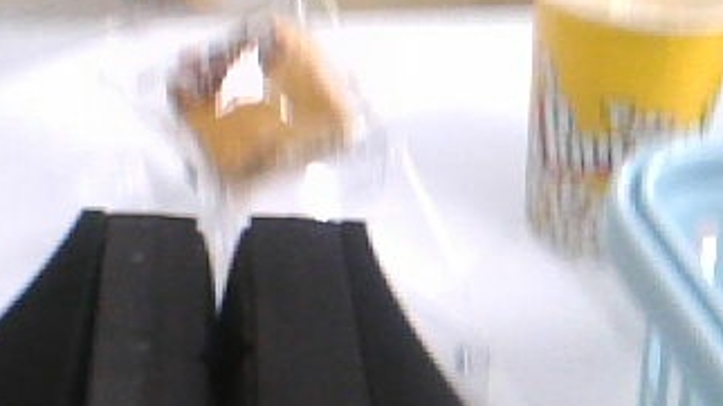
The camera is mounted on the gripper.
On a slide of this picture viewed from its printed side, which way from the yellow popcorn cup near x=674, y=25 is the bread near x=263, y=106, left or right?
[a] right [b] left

b

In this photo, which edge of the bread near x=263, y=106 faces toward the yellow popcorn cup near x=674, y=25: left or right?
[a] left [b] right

b

